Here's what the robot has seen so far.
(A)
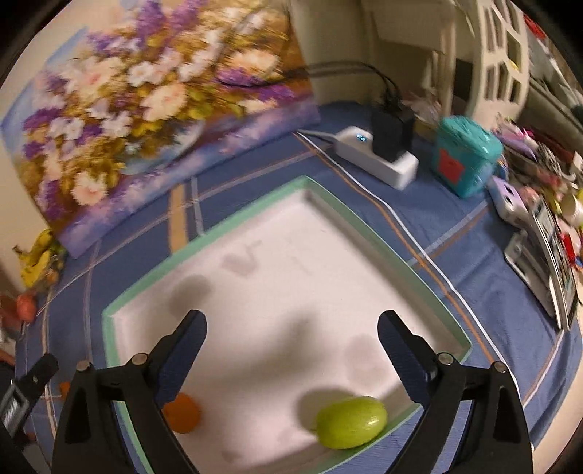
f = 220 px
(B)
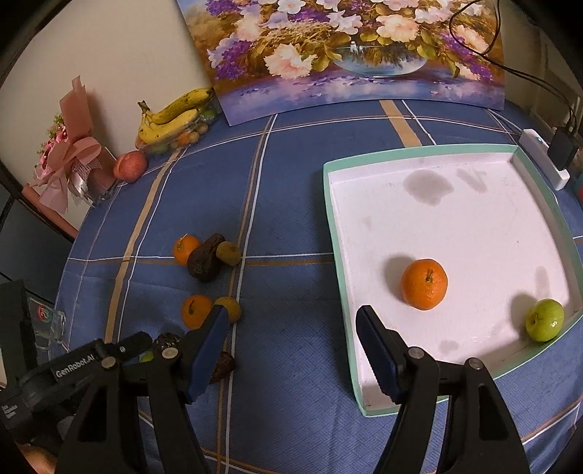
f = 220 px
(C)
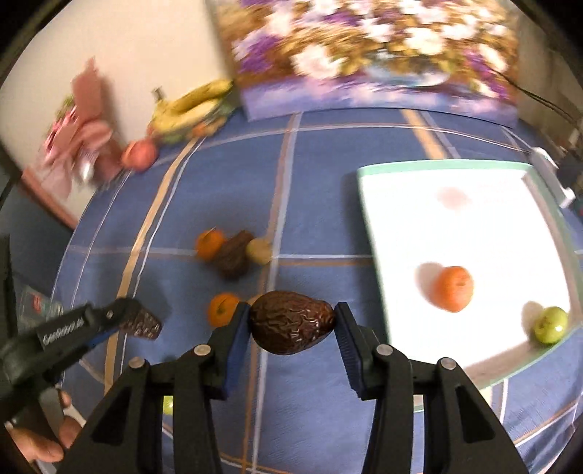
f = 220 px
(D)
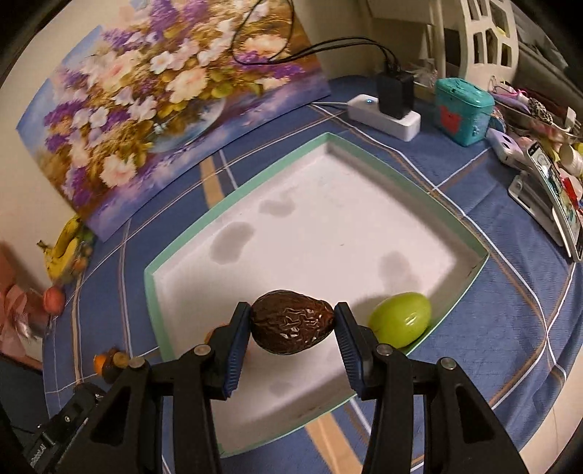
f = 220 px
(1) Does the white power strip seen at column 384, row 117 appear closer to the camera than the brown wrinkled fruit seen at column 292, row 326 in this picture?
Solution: Nope.
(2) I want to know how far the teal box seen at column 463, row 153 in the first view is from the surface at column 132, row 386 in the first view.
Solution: 0.33m.
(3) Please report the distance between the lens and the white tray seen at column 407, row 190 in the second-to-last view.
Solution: 0.23m.
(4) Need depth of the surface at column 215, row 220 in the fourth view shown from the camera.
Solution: 0.26m.
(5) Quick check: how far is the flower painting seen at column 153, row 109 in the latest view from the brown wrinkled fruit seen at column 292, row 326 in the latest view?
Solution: 0.41m.
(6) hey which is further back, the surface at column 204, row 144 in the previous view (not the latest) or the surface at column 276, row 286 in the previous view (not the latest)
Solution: The surface at column 204, row 144 in the previous view (not the latest).
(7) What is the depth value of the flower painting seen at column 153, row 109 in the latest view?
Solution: 0.28m.
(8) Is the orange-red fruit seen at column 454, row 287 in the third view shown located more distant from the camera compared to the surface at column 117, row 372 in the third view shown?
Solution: Nope.
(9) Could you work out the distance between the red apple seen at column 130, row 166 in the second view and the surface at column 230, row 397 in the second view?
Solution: 0.51m.
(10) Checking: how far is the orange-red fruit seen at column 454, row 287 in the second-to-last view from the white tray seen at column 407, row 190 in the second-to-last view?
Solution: 0.13m.
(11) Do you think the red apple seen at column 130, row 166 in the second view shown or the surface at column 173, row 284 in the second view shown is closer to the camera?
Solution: The surface at column 173, row 284 in the second view shown.
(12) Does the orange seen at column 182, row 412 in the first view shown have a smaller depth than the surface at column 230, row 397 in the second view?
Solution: Yep.
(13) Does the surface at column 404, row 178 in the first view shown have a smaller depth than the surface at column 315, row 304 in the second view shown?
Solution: Nope.
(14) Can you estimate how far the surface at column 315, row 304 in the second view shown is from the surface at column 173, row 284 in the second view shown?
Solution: 0.17m.
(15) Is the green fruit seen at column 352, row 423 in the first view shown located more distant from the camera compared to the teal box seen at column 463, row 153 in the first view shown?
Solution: Nope.
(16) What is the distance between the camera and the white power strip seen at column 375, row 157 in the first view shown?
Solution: 0.25m.
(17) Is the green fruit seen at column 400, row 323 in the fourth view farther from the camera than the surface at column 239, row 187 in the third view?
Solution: Nope.
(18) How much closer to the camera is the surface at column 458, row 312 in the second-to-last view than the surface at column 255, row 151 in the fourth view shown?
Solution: 0.18m.
